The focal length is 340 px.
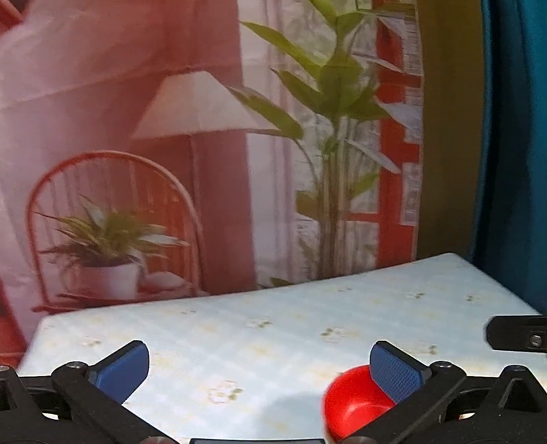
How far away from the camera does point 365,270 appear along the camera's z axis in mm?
810

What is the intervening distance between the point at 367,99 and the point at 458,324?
1.589ft

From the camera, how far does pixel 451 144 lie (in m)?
0.80

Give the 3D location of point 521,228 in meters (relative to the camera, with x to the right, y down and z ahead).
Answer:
(0.524, -0.004, 0.588)

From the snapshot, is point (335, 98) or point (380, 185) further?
point (380, 185)

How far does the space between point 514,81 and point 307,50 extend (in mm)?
498

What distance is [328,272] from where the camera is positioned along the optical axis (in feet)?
2.64

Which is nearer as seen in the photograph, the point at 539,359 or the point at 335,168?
the point at 539,359

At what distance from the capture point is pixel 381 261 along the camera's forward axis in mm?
808

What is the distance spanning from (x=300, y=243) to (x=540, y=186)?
0.54 metres

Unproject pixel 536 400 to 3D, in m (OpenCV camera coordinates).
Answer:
(0.074, 0.045, 0.063)

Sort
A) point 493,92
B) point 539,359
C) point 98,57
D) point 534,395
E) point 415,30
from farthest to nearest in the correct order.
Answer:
1. point 493,92
2. point 415,30
3. point 98,57
4. point 539,359
5. point 534,395

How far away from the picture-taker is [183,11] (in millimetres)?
571

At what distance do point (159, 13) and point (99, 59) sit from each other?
0.15m

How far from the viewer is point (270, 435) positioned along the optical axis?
0.36m

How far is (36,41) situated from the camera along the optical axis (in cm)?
52.4

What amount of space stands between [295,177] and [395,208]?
10.01 inches

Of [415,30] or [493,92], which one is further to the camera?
[493,92]

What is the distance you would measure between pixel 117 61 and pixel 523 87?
859 mm

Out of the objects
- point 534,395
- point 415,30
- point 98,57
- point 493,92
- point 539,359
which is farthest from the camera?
point 493,92

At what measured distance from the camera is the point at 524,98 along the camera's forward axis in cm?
57.0

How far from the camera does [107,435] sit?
5.8cm

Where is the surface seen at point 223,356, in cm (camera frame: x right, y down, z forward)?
(-7.8, 21.2, 51.2)
